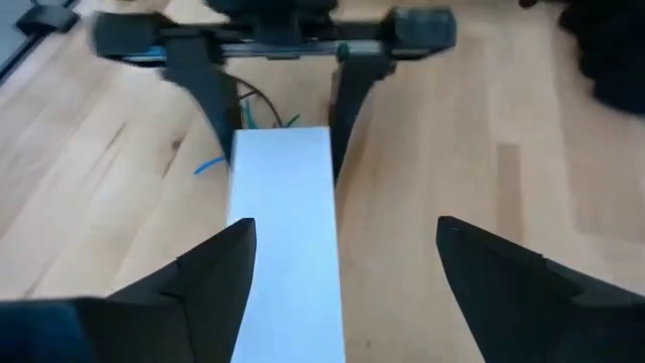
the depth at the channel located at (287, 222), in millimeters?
157 mm

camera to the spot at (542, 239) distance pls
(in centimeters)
19.3 cm

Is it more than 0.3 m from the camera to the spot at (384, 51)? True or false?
False

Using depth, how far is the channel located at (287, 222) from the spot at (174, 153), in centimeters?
13.8 cm

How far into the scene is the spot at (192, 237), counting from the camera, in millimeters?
209 mm

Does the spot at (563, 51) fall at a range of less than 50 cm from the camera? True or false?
True

